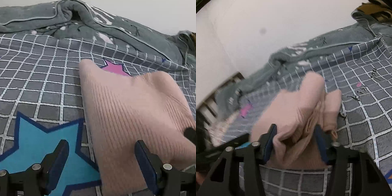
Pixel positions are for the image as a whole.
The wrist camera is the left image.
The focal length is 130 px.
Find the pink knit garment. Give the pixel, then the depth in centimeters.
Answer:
(136, 110), 15.6 centimeters

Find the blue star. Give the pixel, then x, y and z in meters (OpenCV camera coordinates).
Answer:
(42, 147), at (-0.074, 0.064, 0.145)

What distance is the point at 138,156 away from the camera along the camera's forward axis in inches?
3.83

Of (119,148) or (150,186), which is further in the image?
(119,148)

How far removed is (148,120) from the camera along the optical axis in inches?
5.56

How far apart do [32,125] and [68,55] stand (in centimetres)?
30.4

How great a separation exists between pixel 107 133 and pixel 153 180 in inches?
3.19

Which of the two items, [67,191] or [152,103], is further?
[152,103]

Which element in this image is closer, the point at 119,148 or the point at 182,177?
the point at 182,177

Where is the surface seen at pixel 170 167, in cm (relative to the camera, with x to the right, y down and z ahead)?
(4.8, 4.5, 6.3)

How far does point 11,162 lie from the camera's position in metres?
0.11

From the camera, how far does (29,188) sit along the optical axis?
0.05 metres

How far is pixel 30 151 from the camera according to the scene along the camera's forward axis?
0.439ft

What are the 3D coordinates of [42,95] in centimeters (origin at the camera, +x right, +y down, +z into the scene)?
(-10.6, -0.6, 22.4)

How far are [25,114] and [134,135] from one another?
0.540 feet

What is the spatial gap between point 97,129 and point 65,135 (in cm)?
5.4

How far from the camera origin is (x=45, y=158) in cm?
7.7

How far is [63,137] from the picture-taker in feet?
0.55

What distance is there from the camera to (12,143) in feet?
0.44

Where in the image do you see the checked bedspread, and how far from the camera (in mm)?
[22, 90], 219 mm
